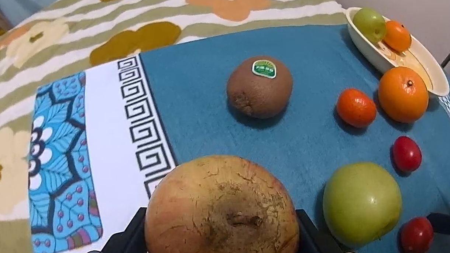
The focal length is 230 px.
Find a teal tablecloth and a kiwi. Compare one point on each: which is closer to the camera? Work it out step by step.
Teal tablecloth: pixel (194, 100), depth ≈ 18.9 cm
Kiwi: pixel (260, 86), depth ≈ 15.4 cm
Depths: 15.4 < 18.9
Answer: kiwi
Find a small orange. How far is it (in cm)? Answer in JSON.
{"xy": [397, 34], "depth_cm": 23.8}
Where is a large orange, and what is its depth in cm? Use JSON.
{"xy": [402, 94], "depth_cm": 16.3}
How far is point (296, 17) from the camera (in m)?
0.628
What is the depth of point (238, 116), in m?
0.183
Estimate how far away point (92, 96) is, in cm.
18.5
